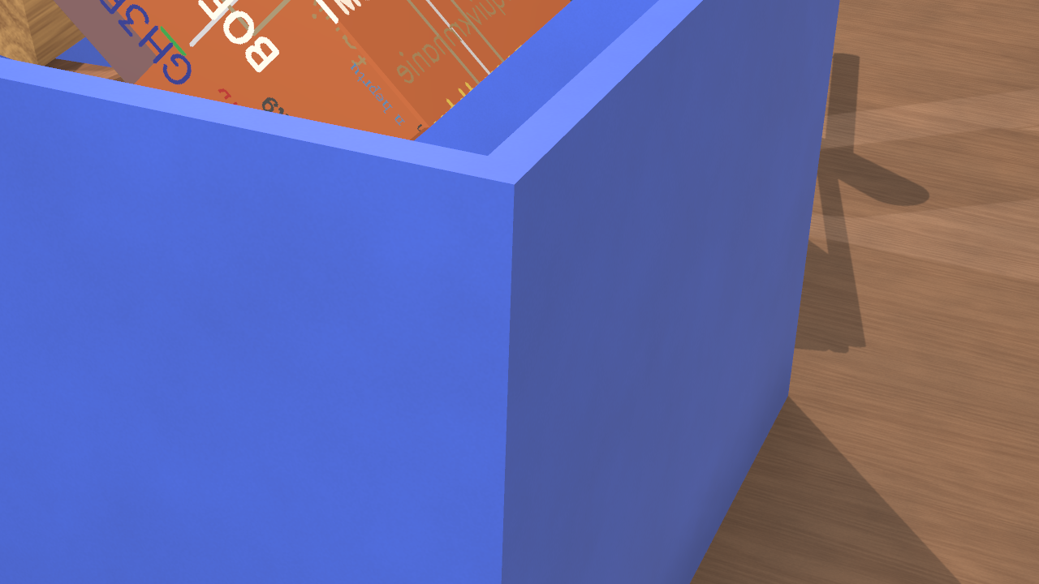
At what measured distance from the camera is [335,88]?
1.318ft

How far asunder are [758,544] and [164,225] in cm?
29.4

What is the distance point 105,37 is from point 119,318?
0.092m

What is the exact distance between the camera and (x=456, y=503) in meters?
0.353

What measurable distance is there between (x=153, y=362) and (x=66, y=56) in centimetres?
38.6

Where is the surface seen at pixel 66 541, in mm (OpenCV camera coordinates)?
(-113, 62, 409)

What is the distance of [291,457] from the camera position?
0.366 metres

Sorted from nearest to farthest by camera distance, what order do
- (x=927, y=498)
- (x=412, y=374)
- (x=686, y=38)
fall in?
1. (x=412, y=374)
2. (x=686, y=38)
3. (x=927, y=498)

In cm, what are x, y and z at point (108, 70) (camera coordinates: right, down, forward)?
(-15.5, -8.4, 61.9)

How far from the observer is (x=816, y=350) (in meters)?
0.693

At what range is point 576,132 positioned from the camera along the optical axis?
34.0 cm

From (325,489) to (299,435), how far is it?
0.046ft

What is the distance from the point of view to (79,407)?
1.266 feet

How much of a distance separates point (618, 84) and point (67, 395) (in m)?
0.148

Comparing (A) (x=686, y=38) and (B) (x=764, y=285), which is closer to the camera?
(A) (x=686, y=38)

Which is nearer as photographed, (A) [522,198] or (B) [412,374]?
(A) [522,198]

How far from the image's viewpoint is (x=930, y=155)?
2.878ft

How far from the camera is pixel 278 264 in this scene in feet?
1.125

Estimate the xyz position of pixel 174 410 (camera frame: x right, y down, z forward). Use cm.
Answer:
(-7.9, 2.7, 37.4)

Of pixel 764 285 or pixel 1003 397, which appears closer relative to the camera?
pixel 764 285

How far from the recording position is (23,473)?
40.4cm

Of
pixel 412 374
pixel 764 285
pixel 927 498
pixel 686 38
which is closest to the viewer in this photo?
pixel 412 374

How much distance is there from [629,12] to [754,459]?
17.4 centimetres
